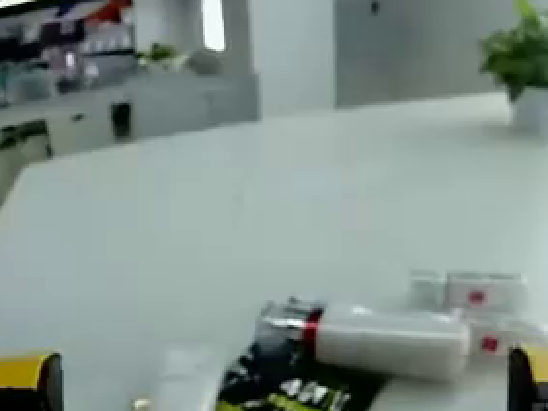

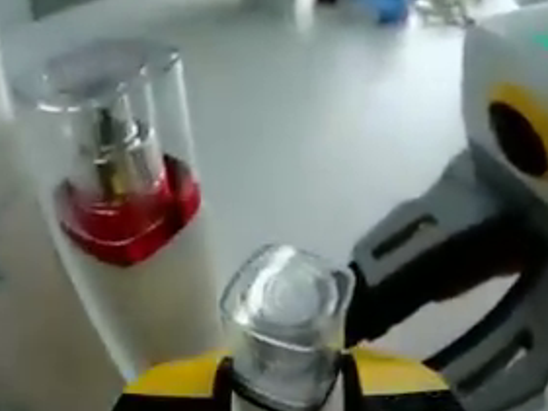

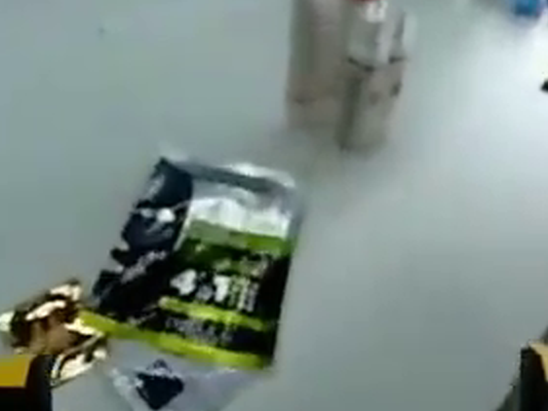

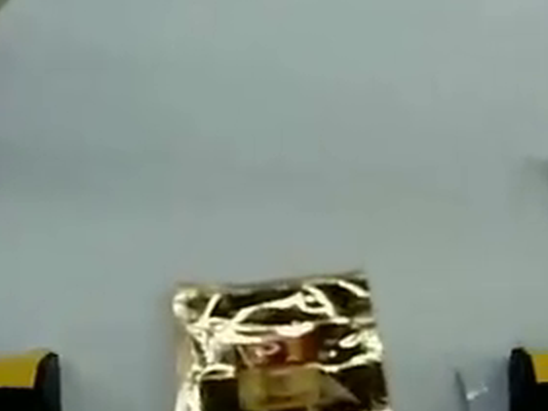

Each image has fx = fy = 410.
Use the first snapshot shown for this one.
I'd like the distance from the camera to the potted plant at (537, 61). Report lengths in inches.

34.7

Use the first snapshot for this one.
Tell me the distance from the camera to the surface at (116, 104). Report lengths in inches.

86.5

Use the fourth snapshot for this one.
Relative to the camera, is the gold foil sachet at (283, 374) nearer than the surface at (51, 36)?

yes

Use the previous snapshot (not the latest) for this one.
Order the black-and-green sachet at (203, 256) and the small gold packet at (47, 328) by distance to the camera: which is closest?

small gold packet

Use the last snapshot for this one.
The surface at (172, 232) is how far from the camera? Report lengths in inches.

5.8

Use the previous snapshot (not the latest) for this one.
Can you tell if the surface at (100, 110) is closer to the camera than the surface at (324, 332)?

no

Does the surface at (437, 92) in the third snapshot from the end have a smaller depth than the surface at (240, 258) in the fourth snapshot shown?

no

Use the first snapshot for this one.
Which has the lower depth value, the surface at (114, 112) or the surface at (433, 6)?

surface at (114, 112)

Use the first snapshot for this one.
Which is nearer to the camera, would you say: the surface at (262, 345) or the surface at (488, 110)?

surface at (262, 345)

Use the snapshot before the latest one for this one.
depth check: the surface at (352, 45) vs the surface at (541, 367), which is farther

surface at (352, 45)

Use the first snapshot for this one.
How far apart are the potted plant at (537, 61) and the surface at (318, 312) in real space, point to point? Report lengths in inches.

38.4

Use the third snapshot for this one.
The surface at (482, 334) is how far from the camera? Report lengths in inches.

9.1

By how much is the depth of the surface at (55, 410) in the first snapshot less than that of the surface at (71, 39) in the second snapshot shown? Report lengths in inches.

22.8

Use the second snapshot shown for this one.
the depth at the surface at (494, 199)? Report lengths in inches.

5.0

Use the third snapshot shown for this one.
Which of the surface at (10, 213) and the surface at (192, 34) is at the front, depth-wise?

surface at (10, 213)

